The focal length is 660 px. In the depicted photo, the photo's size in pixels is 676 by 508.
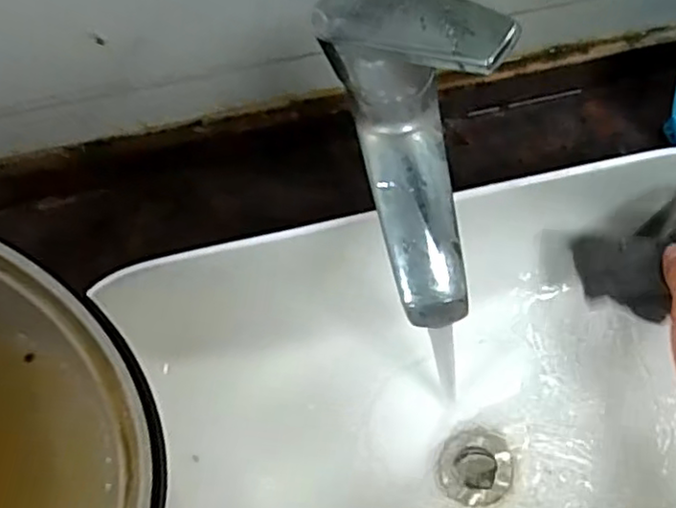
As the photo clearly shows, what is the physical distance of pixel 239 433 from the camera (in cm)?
51.6

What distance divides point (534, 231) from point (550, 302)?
58 mm

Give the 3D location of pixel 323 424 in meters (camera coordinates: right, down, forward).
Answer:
(-0.011, 0.134, 0.520)

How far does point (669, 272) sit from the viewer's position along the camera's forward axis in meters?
0.384

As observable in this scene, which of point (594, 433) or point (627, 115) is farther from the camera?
point (627, 115)

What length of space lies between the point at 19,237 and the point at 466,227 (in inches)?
14.63

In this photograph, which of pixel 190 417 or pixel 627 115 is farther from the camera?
pixel 627 115

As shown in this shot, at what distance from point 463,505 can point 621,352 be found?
17.8 centimetres

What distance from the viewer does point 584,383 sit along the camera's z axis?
0.495 m

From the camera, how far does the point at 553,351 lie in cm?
50.5

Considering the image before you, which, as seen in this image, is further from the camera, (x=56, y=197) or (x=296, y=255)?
(x=56, y=197)

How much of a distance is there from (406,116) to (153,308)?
0.260 m

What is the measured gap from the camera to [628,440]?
479mm

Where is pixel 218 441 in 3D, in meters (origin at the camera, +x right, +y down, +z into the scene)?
(-0.087, 0.142, 0.513)

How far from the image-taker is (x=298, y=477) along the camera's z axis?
50.9 cm

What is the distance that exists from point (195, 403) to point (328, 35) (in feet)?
0.993

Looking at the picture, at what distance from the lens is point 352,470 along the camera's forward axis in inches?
20.10

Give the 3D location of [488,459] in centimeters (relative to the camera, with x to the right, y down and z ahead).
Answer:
(11.8, 16.3, 49.8)

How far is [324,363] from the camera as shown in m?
0.529

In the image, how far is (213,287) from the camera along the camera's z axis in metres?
0.528
